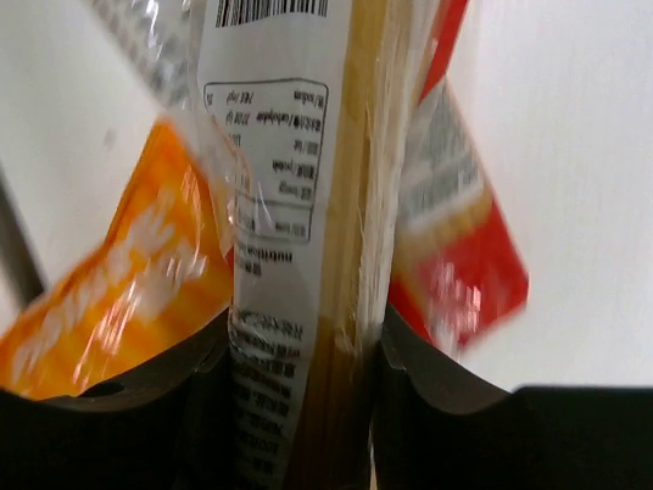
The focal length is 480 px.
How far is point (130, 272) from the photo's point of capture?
0.160 meters

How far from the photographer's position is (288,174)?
3.51 inches

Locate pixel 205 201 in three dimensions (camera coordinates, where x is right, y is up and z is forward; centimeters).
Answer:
(-4.0, 1.4, 15.7)

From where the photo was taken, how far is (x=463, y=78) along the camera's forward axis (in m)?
0.166

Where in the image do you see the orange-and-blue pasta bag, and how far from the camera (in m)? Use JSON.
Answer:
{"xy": [96, 299], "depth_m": 0.165}

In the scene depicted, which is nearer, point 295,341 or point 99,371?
point 295,341

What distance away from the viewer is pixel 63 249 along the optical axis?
0.193 meters

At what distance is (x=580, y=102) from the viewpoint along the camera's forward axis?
17.0cm

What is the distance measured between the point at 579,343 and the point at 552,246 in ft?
0.173

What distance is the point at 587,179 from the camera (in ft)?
0.599

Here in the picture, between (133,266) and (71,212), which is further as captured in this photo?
(71,212)

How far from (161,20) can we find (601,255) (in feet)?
0.617

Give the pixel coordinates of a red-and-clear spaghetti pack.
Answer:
[299, 243]

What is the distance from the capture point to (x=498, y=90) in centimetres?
16.9

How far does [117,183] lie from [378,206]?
0.405 ft

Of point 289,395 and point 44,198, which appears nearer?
point 289,395

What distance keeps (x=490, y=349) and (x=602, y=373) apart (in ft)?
0.189

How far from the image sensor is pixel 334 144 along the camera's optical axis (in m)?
0.090

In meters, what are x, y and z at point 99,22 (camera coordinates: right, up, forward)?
(-0.075, 0.074, 0.157)
